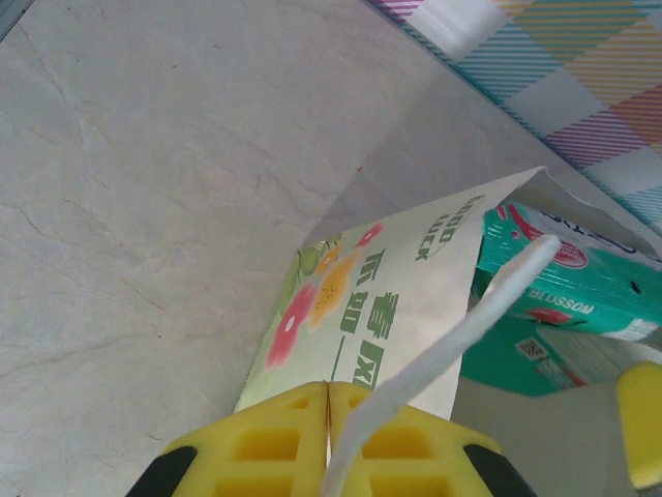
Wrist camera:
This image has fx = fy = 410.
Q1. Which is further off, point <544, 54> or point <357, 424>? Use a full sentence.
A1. In terms of distance to the camera, between point <544, 54> and point <357, 424> the larger belongs to point <544, 54>.

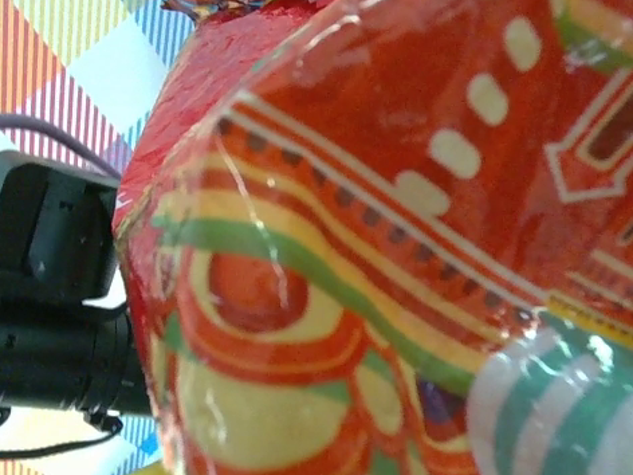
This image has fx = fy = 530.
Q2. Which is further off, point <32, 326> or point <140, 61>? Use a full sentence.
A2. In terms of distance to the camera, between point <32, 326> and point <140, 61> the larger belongs to point <140, 61>.

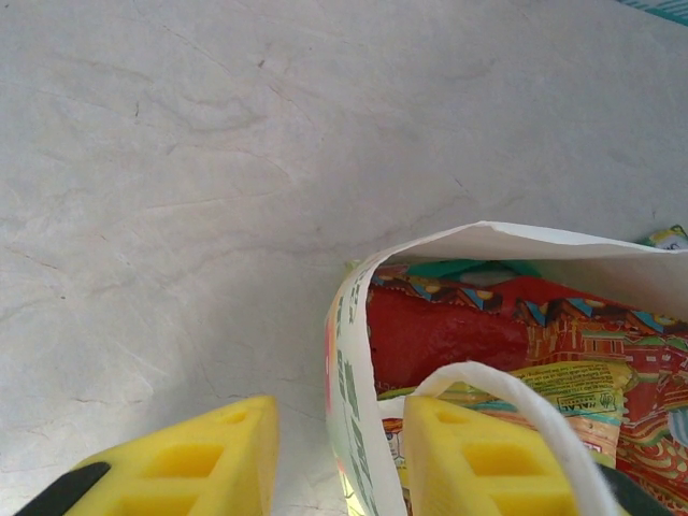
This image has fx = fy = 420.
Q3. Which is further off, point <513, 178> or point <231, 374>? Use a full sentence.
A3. In terms of distance to the camera, between point <513, 178> and point <231, 374> the larger belongs to point <513, 178>.

